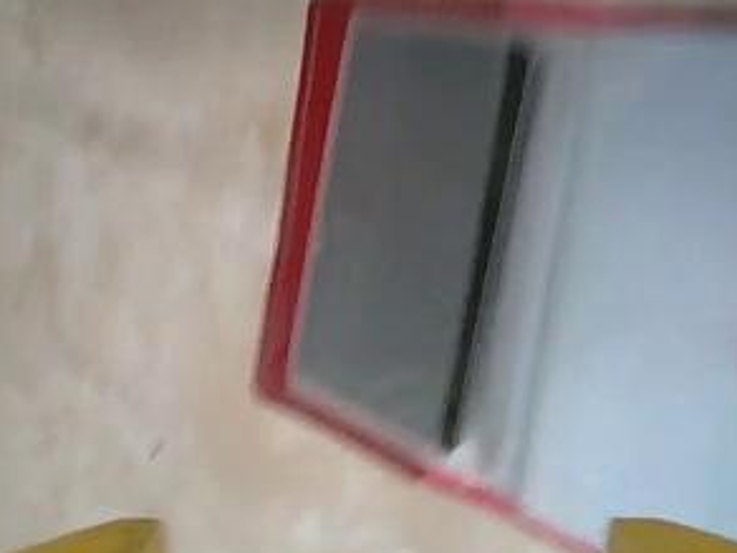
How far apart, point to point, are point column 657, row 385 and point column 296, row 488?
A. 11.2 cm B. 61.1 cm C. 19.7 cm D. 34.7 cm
A
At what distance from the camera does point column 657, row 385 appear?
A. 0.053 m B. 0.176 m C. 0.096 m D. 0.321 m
B
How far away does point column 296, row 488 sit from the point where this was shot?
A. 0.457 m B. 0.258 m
B
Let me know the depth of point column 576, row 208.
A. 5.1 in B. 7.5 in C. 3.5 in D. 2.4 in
B
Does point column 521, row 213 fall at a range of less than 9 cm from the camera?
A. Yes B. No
B
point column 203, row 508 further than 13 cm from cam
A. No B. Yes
B
